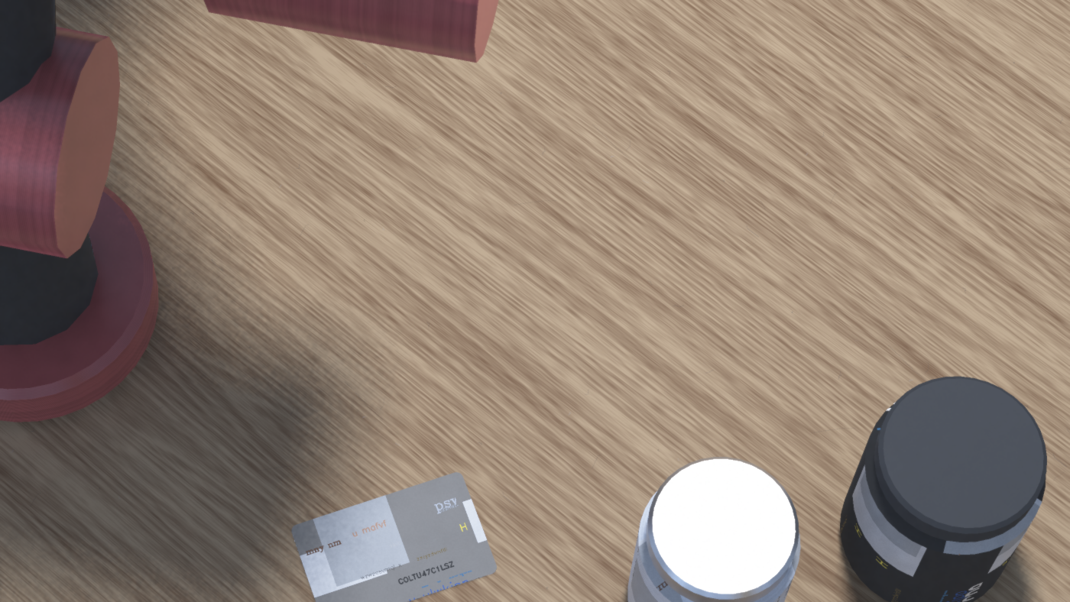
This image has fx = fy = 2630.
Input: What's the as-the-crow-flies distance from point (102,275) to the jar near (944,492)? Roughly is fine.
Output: 0.4m
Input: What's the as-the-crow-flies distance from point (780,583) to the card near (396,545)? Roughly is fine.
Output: 0.2m
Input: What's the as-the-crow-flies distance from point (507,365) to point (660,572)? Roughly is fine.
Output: 0.2m
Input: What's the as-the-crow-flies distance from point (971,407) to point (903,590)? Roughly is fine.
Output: 0.1m
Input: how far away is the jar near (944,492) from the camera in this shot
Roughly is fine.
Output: 1.2m
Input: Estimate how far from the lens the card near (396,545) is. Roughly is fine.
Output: 1.2m
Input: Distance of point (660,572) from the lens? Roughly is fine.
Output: 1.1m
